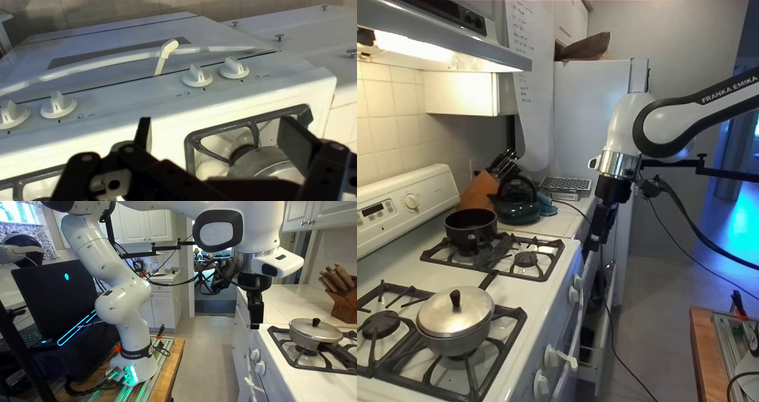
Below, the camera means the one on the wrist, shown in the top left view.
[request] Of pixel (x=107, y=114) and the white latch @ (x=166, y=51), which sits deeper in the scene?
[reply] That would be the white latch @ (x=166, y=51).
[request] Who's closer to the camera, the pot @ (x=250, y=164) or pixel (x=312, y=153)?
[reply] Pixel (x=312, y=153) sits closer.
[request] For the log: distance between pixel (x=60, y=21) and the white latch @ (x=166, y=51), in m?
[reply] Around 0.889 meters, point to point.
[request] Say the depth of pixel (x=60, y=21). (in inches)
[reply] Maybe 43.5 inches.
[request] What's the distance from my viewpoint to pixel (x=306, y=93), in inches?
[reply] Around 17.9 inches.
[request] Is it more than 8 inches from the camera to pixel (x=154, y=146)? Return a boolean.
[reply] True
